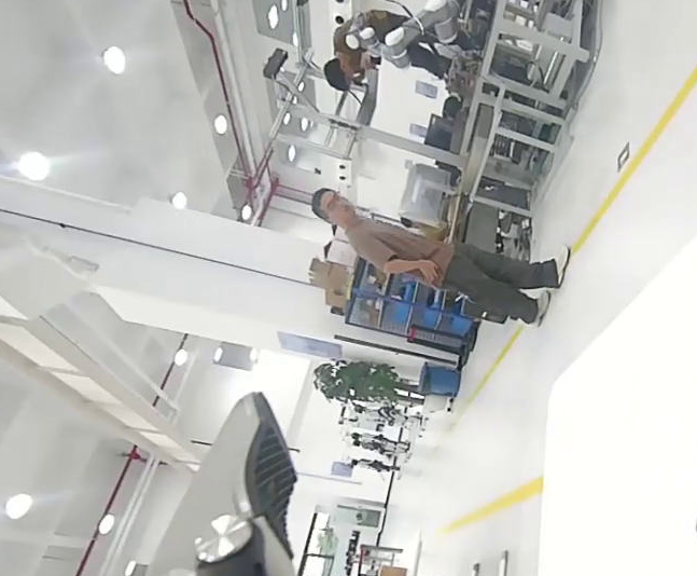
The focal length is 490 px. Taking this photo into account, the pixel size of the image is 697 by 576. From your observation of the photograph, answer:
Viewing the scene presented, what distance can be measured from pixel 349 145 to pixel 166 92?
93.86 inches

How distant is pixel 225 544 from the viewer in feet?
0.274

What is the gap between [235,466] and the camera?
0.103 meters

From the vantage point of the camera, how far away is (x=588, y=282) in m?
2.560

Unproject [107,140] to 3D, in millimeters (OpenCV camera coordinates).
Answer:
(-2222, -1395, 6172)

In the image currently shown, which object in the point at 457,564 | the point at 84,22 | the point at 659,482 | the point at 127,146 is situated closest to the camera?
the point at 659,482

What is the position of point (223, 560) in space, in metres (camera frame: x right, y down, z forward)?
(-0.019, 0.044, 0.081)

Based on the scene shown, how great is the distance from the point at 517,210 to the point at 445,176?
972 millimetres

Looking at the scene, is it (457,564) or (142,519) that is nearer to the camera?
(457,564)

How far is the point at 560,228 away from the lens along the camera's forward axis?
3398 millimetres

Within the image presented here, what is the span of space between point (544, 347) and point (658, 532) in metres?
2.854

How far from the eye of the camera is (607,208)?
2.570 meters

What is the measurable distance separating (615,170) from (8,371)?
18.715 feet

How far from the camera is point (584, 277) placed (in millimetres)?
2645

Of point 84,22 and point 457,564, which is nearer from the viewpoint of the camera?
point 457,564

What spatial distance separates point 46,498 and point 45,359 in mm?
1577

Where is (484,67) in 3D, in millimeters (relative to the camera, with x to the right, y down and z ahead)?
(1106, -1723, 3916)

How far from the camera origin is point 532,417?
288.8 cm

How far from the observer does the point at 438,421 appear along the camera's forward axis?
20.588ft

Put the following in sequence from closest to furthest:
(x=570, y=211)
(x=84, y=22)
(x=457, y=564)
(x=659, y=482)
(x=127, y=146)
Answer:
(x=659, y=482), (x=570, y=211), (x=457, y=564), (x=84, y=22), (x=127, y=146)

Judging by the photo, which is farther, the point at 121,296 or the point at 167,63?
the point at 167,63

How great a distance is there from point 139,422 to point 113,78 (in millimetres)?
3680

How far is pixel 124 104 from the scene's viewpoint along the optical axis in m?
6.214
